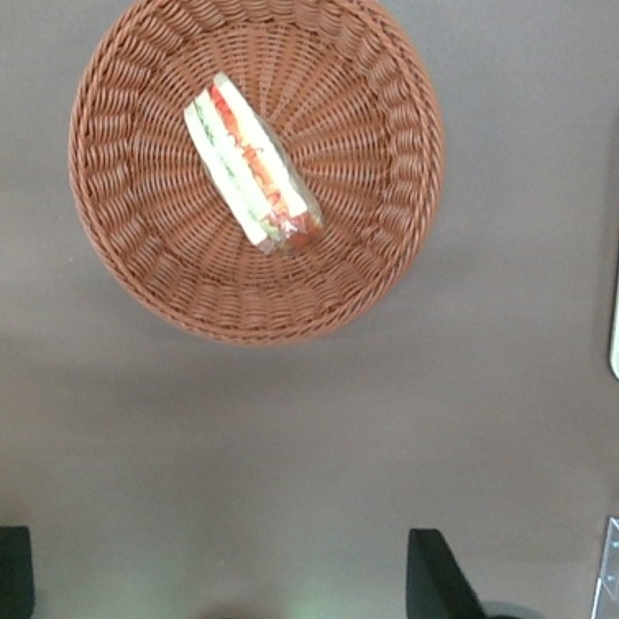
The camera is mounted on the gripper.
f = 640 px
I'd like to know the width of the round reddish-brown wicker basket. [centimeters] Format: JSON
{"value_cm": 28.9}

In the actual world, the round reddish-brown wicker basket @ (138, 243) is how far from the sandwich @ (253, 163) in centimeters? Format: JSON
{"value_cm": 14.8}

Which lies at a shorter distance from the camera: the round reddish-brown wicker basket or the sandwich? Format: JSON
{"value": "sandwich"}

